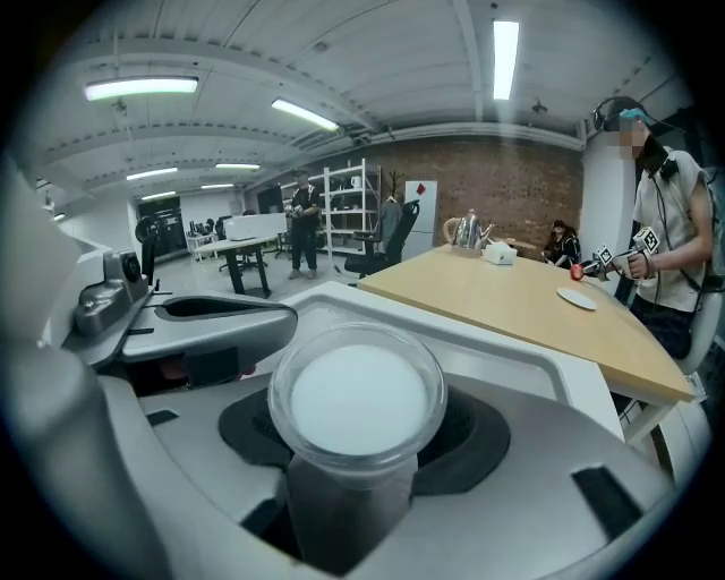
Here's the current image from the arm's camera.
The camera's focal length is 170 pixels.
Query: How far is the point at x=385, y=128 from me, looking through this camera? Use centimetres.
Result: roughly 273.3 cm
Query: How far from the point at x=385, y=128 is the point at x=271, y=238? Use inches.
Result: roughly 126.7 in
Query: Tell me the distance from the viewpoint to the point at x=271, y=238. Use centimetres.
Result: roughly 170.5 cm
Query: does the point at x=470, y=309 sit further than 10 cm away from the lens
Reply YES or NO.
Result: YES
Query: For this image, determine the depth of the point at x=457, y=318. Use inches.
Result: roughly 12.0 in
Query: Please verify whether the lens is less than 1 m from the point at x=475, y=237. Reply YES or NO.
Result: YES
